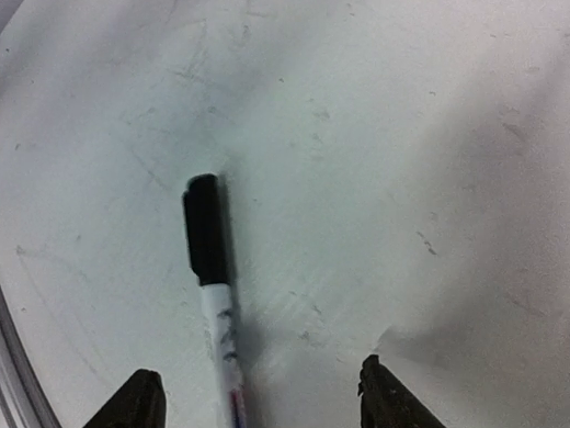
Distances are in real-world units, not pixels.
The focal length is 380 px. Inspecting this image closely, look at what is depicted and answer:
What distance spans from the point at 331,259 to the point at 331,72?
2.84 inches

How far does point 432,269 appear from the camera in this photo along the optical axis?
0.110 meters

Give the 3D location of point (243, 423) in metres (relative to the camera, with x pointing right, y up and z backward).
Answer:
(-0.013, -0.074, -0.119)

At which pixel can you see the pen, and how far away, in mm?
[214, 296], 134 mm

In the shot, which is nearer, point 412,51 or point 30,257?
point 412,51

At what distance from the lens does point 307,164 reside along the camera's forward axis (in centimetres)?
13.5

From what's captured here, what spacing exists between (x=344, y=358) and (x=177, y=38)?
175mm

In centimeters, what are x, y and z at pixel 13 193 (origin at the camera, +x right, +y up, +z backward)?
(-19.1, 1.3, -21.7)

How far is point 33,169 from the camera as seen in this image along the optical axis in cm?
21.2

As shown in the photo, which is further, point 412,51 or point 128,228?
point 128,228

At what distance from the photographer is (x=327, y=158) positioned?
0.435ft

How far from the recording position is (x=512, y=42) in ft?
0.372

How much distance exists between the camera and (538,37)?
10.9 cm

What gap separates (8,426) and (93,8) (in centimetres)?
30.3

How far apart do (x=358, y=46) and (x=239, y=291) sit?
0.105 metres

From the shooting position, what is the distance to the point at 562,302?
0.091 metres

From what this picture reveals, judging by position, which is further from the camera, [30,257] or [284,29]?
[30,257]

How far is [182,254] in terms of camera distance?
5.79 inches
